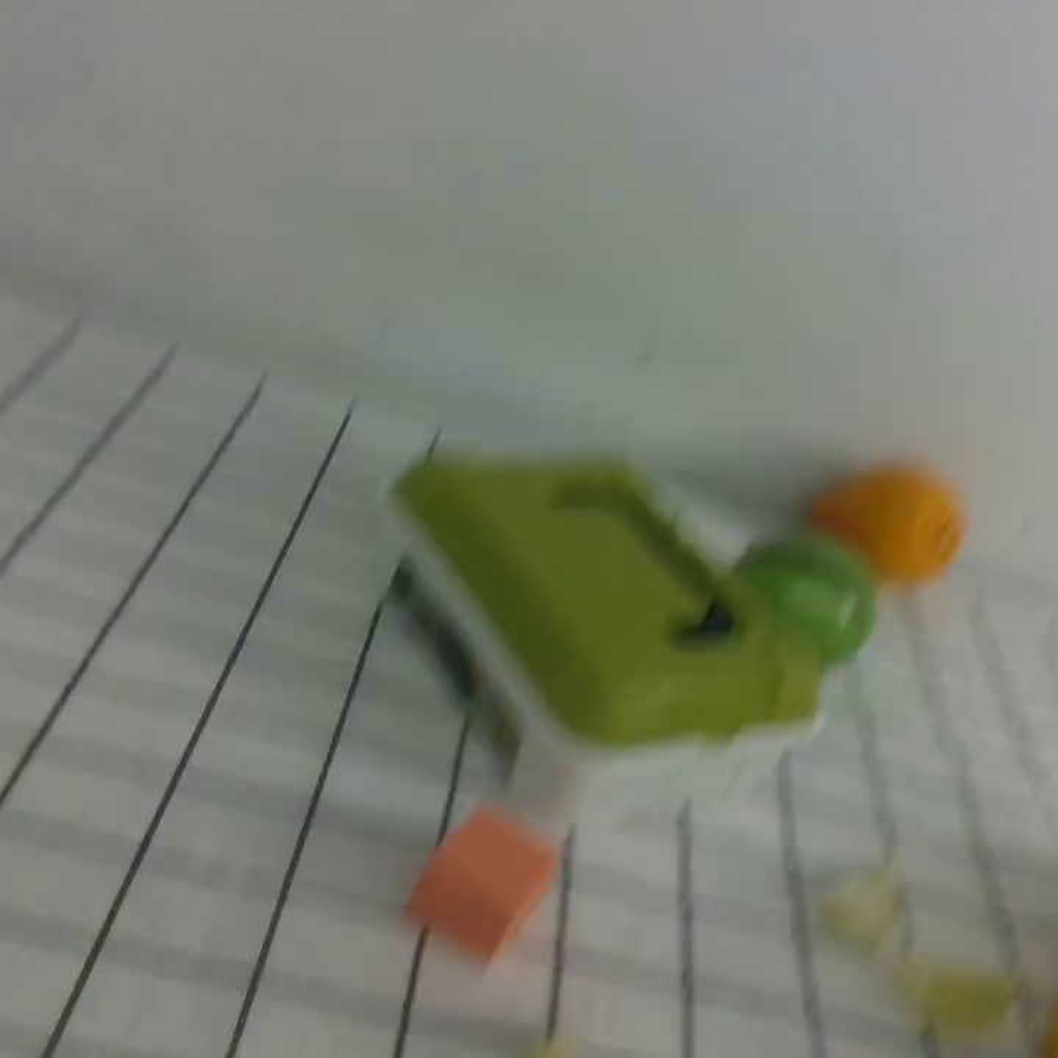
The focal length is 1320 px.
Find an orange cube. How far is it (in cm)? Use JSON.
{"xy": [487, 876], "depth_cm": 39.9}
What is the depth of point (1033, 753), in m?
0.600
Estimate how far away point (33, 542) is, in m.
0.488
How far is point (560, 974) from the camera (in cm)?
42.3
